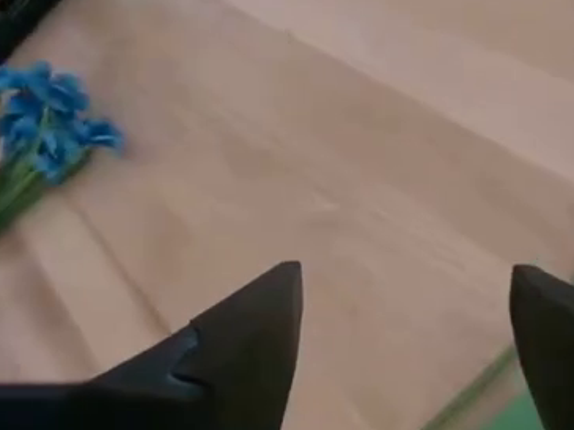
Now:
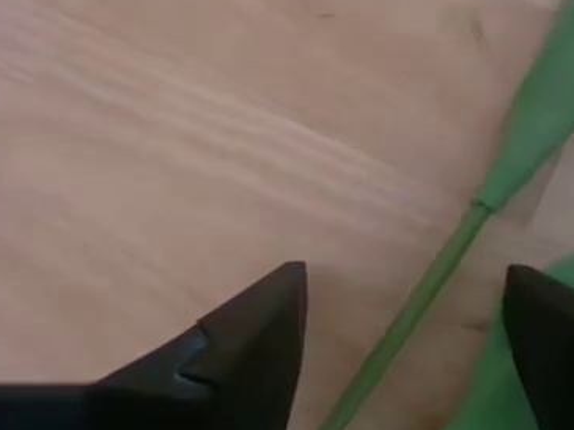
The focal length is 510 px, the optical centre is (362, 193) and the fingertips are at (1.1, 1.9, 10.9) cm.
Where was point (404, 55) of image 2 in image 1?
[540, 220]
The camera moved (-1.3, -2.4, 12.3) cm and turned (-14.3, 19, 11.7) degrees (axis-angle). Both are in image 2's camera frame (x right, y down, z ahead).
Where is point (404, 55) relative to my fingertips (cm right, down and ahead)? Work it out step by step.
Match in image 1: (540, 220)
Lens distortion: small
Without the rotation = (540, 220) rotated by (14.3, -19, -11.7) degrees = (355, 74)
Disparity in x = 355 - 404 = -49 px
Pixels from centre = 355 - 362 = -7 px
Depth = (focal length * move right - pixels from centre * move ahead) / disparity = (510 * (-1.3) - (-7) * 12.3) / (-49) = (-663 - (-86.1)) / (-49) = -576.9 / (-49) = 11.8 cm
Right of the camera = (x - centre x) * depth / focal length = (404 - 362) * 11.8 / 510 = 1.0 cm
Down from the camera = (y - centre y) * depth / focal length = (55 - 193) * 11.8 / 510 = -3.2 cm
From the fingertips = (right, down, depth) - fingertips = (1.0, -3.2, 11.8) - (1.1, 1.9, 10.9) = (-0.1, -5.1, 0.9) cm
Is that point where the fingertips would close? no
